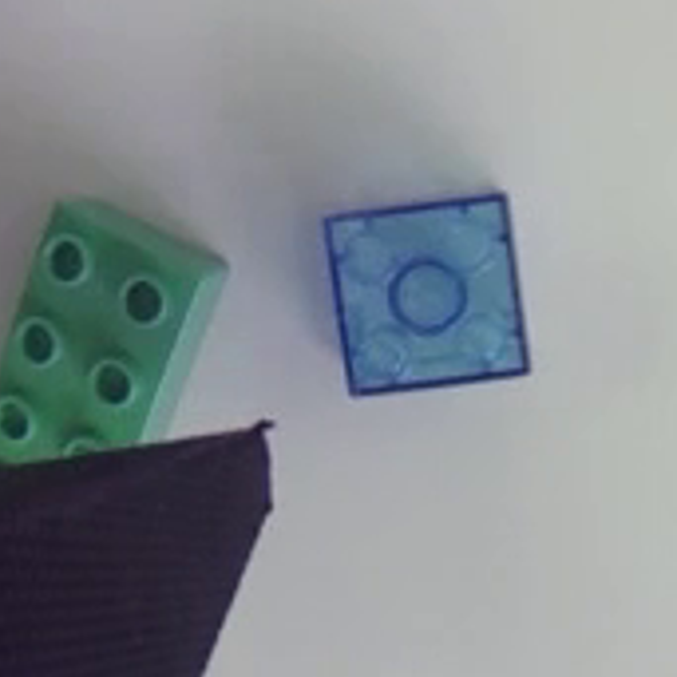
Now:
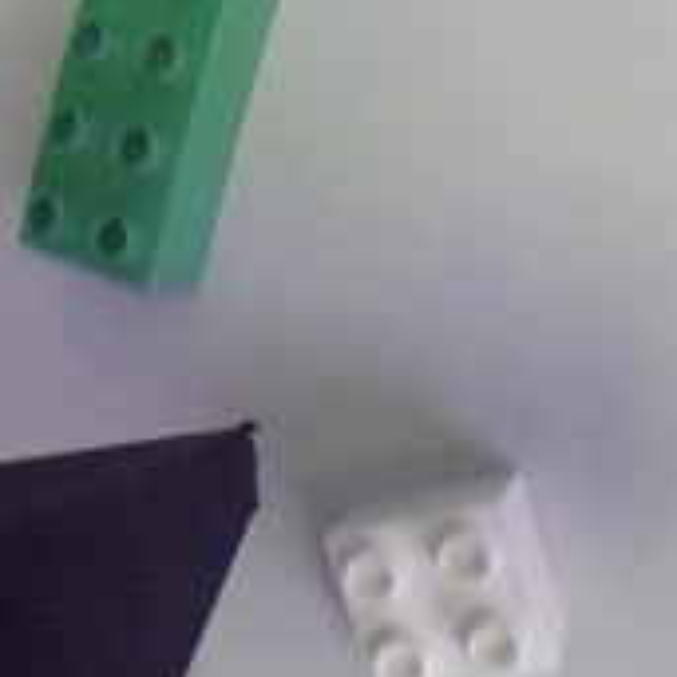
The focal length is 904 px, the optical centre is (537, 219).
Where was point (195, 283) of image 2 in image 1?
hidden
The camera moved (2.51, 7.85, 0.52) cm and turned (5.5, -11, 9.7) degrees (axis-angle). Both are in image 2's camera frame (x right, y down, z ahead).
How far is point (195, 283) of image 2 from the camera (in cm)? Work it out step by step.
Match in image 1: hidden, so can't triangulate
Estimated depth ≈ 15.9 cm
